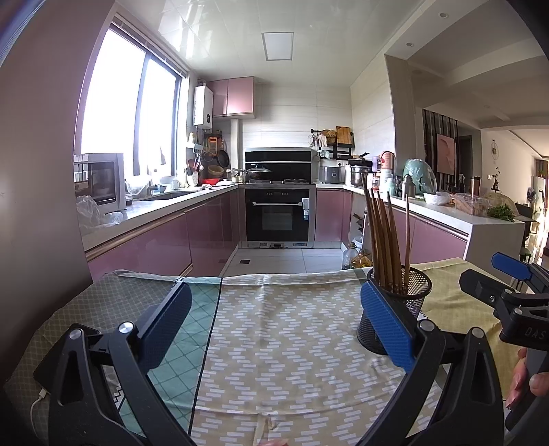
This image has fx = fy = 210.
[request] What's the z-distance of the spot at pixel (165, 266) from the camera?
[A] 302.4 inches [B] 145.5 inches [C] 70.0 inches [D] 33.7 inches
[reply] D
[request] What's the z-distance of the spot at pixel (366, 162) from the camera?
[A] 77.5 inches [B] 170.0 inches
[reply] A
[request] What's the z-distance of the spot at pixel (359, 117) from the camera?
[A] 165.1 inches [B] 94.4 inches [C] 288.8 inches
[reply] B
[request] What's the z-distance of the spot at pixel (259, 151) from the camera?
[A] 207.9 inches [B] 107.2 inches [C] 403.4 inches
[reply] B
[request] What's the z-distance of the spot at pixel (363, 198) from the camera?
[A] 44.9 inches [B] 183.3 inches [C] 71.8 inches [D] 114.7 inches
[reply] C
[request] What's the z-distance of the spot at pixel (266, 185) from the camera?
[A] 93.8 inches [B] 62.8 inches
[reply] A
